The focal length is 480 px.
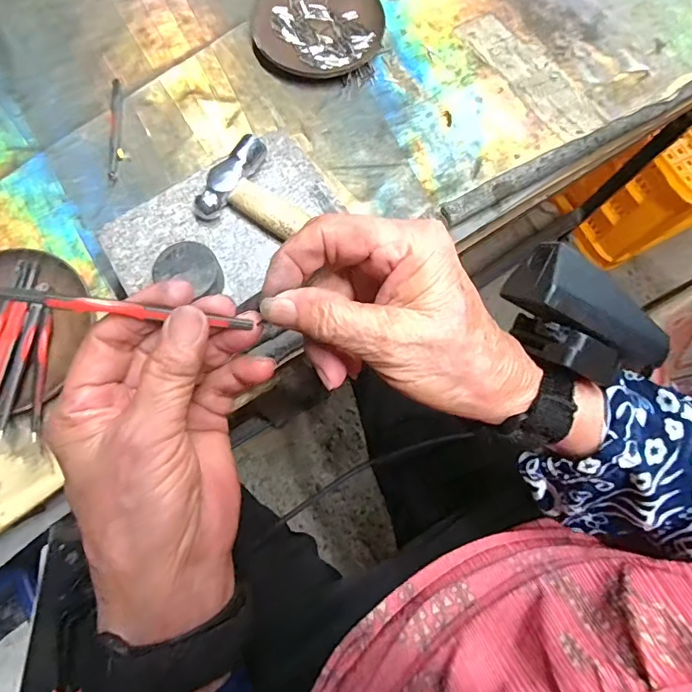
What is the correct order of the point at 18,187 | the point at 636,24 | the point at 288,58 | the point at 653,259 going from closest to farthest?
1. the point at 18,187
2. the point at 288,58
3. the point at 636,24
4. the point at 653,259

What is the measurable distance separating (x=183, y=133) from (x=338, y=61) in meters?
0.148

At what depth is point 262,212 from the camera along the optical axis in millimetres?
291

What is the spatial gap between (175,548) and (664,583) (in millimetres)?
210

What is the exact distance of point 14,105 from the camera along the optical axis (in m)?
0.379

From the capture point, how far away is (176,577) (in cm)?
18.0

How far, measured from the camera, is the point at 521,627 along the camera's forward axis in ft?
0.811

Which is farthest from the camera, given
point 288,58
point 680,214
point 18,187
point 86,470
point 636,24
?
point 680,214

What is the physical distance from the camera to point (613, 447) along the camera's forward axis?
22.3 cm

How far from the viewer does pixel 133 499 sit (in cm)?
17.3

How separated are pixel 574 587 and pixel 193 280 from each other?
0.252m

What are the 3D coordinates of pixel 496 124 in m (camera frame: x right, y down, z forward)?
(0.128, -0.190, 0.404)

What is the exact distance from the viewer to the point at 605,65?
0.430 meters

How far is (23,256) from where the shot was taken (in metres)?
0.335

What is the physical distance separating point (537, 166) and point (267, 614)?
0.406 m

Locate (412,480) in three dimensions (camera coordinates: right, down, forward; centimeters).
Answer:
(5.7, 11.7, 44.3)

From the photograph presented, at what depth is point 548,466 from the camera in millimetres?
251

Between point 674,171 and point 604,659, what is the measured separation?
803mm

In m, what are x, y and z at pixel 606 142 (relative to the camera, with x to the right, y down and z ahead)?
(0.216, -0.170, 0.399)

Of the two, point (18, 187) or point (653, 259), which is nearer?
point (18, 187)

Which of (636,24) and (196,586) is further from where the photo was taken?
(636,24)

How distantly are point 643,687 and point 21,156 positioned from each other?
0.488 m

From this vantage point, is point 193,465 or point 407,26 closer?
point 193,465
